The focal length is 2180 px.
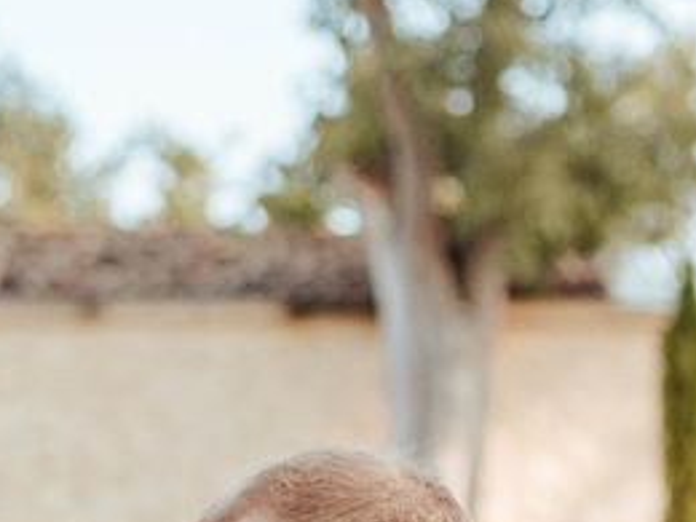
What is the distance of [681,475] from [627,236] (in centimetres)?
290

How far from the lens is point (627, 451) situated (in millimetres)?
20476

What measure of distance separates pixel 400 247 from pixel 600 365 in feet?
8.30

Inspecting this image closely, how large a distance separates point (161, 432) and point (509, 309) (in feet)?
11.4

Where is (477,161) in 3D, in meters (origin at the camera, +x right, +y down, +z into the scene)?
(1.11, -0.85, 18.91)

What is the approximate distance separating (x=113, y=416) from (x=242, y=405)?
3.96 feet

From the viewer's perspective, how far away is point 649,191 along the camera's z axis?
1906 centimetres

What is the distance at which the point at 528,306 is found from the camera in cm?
2066

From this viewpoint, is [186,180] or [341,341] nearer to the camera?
[341,341]

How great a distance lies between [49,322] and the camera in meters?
20.0

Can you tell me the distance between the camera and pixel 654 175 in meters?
19.1

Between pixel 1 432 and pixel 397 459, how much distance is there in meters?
17.9

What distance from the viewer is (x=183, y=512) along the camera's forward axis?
20182 mm

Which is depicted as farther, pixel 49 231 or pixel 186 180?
pixel 186 180

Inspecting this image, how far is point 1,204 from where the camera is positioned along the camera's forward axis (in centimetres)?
3415

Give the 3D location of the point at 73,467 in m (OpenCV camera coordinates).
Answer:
(-2.56, 1.92, 20.16)

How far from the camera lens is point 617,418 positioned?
2056 cm

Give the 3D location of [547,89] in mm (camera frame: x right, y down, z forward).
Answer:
(1767, -1518, 19606)

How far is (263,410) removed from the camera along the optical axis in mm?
20163

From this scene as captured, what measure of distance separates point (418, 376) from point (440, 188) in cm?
252
